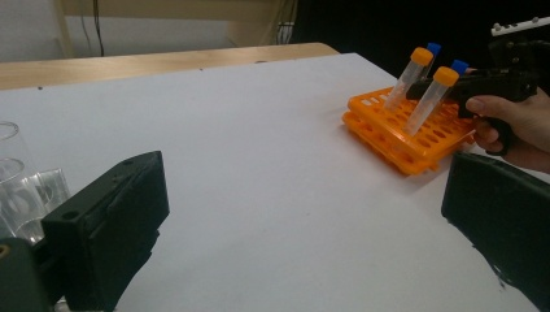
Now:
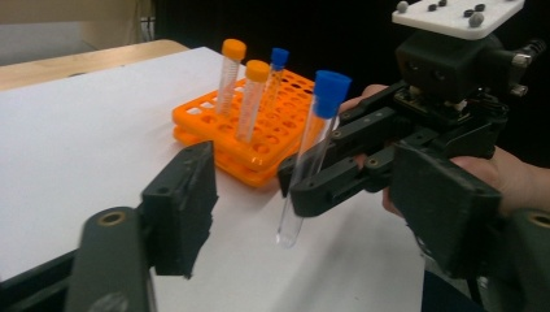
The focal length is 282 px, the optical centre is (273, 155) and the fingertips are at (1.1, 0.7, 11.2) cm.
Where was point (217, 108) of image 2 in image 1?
[385, 103]
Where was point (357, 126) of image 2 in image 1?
out of view
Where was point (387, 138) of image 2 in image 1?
out of view
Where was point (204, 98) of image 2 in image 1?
[373, 93]
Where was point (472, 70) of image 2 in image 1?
out of view
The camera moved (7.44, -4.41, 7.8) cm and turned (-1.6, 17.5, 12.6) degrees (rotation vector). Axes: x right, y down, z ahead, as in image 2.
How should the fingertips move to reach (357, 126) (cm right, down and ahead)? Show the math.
Match in image 1: out of view, so can't triangulate
Depth by eye ≈ 17.5 cm
Right of the camera = (x - centre x) × depth / focal length = (357 - 273) × 17.5 / 282 = 5.2 cm
Down from the camera = (y - centre y) × depth / focal length = (126 - 155) × 17.5 / 282 = -1.8 cm
From the fingertips = (right, down, depth) - fingertips = (5.2, -1.8, 17.5) - (1.1, 0.7, 11.2) = (4.1, -2.5, 6.3) cm
Would closing now pinch that exact spot? no
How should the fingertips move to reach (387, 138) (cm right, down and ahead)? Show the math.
Match in image 1: out of view, so can't triangulate
Depth by eye ≈ 18.6 cm
Right of the camera = (x - centre x) × depth / focal length = (387 - 273) × 18.6 / 282 = 7.5 cm
Down from the camera = (y - centre y) × depth / focal length = (138 - 155) × 18.6 / 282 = -1.1 cm
From the fingertips = (right, down, depth) - fingertips = (7.5, -1.1, 18.6) - (1.1, 0.7, 11.2) = (6.4, -1.8, 7.4) cm
Would closing now pinch that exact spot? no
